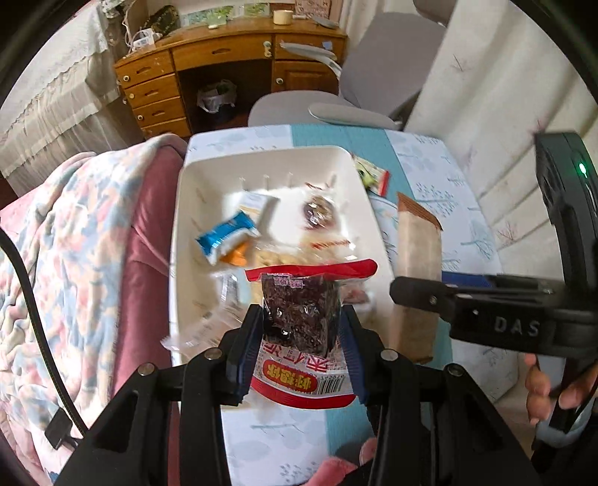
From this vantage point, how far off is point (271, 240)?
13.6in
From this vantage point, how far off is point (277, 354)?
4.3in
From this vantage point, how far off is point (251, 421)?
9.8in
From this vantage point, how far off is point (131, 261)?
17.9in
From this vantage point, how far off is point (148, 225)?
20.0in
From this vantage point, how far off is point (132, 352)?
15.2in
